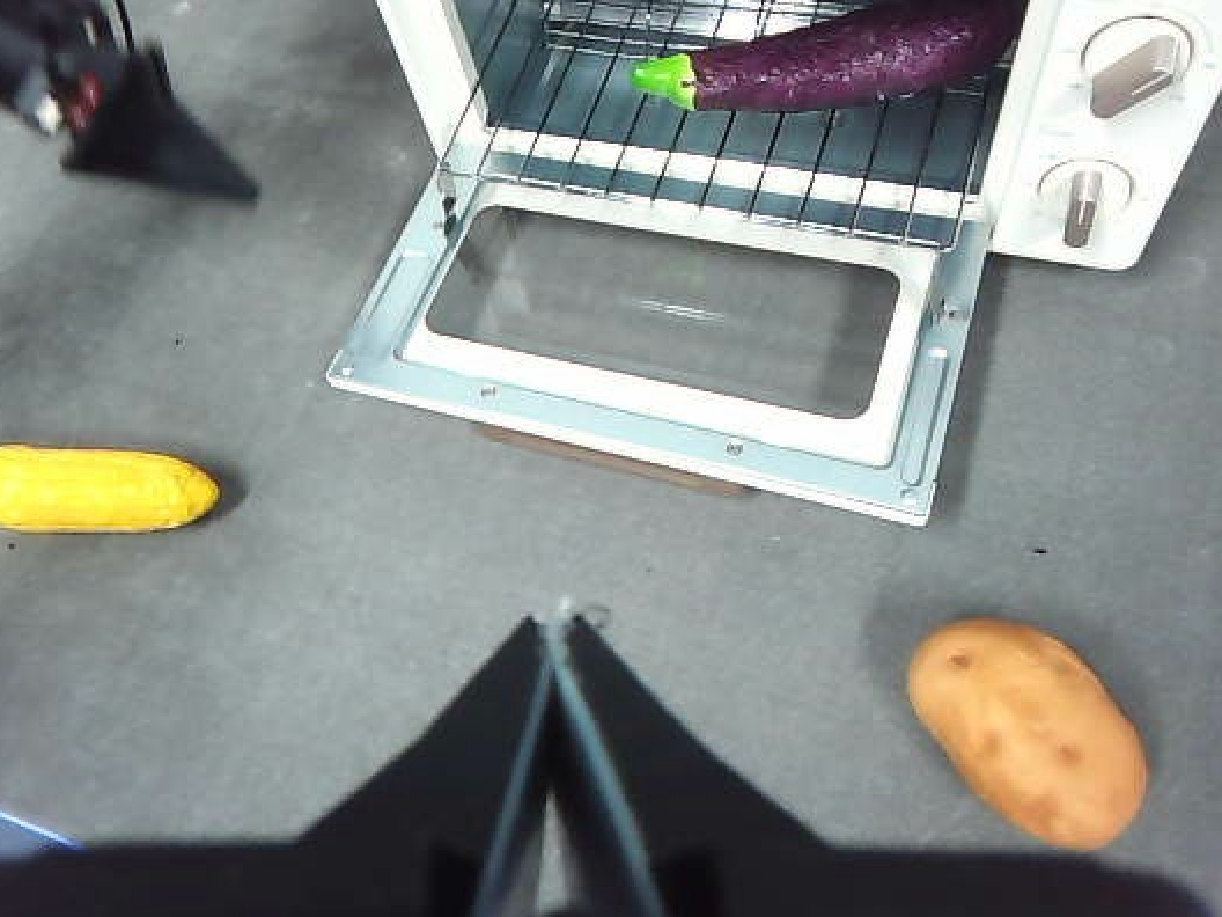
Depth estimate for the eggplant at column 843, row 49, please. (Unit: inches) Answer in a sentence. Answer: The eggplant at column 843, row 49 has a depth from the camera of 18.3 inches.
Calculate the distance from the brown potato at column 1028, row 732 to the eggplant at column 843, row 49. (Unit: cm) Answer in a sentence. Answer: The distance of the brown potato at column 1028, row 732 from the eggplant at column 843, row 49 is about 29.5 centimeters.
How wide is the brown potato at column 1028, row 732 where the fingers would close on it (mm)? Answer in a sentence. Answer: The brown potato at column 1028, row 732 is roughly 63 millimeters across.
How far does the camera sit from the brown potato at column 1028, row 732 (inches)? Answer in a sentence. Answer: From the viewpoint of this photo, the brown potato at column 1028, row 732 is 14.9 inches away.
